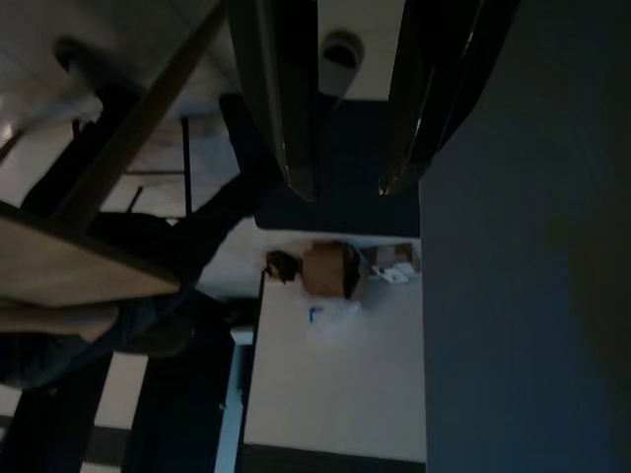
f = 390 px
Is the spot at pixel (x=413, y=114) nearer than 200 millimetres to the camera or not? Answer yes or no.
Yes
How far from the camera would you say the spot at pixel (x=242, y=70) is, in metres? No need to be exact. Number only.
0.07
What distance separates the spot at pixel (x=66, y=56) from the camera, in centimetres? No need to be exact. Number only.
105
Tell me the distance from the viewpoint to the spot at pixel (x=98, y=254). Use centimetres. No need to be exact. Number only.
50
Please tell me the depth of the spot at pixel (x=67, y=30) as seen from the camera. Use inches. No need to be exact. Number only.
39
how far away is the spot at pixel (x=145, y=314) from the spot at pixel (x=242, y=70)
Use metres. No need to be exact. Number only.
1.19
